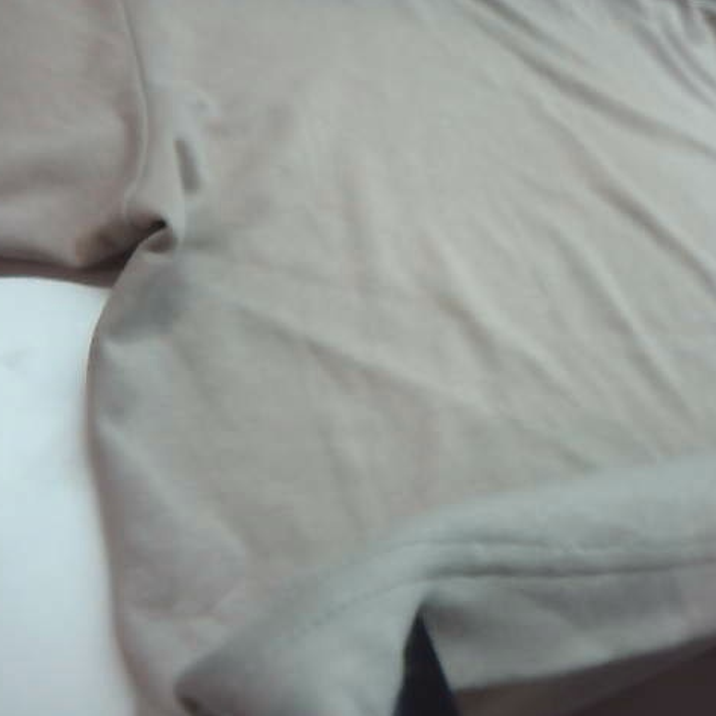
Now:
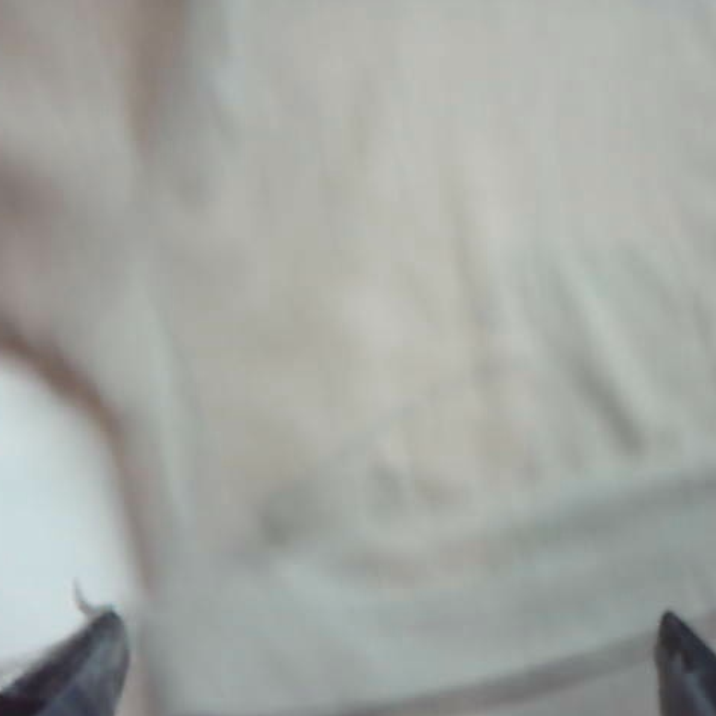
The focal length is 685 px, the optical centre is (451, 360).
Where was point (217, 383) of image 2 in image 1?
out of view
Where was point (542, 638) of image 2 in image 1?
out of view
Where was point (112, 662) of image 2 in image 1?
on the gripper
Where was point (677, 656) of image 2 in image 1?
on the gripper
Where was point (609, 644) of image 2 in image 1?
out of view
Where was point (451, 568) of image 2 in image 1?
out of view
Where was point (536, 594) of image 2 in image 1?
out of view
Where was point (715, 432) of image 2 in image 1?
out of view
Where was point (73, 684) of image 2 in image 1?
on the gripper
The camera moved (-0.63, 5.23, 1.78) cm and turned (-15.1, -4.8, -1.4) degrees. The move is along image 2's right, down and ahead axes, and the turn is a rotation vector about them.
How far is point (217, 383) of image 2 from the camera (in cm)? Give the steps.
Match in image 1: out of view, so can't triangulate
Estimated depth ≈ 18.3 cm
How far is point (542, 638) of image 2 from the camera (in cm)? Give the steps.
Match in image 1: out of view, so can't triangulate
Estimated depth ≈ 20.3 cm
